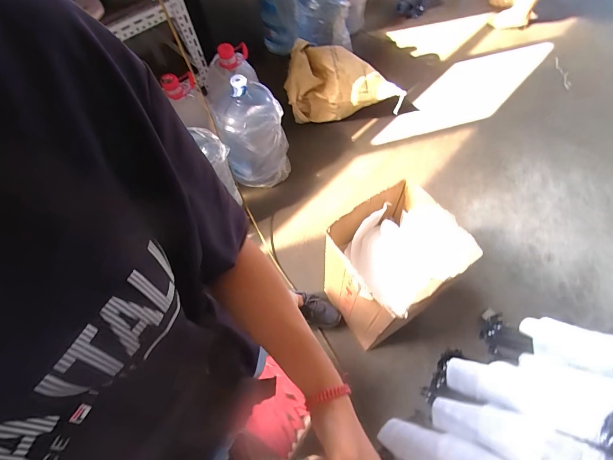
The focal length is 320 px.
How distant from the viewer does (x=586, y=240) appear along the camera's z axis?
52.13 inches

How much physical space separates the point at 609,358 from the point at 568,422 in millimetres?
111

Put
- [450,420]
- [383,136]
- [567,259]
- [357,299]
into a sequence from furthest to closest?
[383,136]
[567,259]
[357,299]
[450,420]

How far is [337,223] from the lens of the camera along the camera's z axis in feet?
2.85

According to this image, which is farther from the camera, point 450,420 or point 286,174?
point 286,174

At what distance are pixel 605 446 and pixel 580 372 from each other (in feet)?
0.50

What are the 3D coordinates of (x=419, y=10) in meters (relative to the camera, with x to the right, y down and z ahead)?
(0.633, -1.232, 1.799)

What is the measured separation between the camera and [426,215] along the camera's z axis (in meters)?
0.91

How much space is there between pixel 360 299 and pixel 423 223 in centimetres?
27.8

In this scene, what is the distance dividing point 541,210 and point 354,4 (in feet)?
4.24

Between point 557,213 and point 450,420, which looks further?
point 557,213

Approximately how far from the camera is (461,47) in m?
1.79

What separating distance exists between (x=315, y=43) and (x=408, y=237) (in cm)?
115.9

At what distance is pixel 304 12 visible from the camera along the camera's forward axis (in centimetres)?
149.4

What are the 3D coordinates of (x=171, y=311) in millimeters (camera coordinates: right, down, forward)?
(-91, 55, 220)

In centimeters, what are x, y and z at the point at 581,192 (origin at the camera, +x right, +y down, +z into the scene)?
(126.2, -17.1, 146.7)

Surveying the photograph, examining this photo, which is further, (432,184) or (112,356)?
(432,184)

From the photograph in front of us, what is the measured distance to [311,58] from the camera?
1.49 metres

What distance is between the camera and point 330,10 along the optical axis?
55.53 inches

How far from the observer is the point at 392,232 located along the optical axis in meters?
0.99

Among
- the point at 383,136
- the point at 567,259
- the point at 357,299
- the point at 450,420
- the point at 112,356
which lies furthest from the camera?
the point at 383,136

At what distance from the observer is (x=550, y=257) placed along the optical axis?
1320mm

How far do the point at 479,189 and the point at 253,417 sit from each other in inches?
51.28
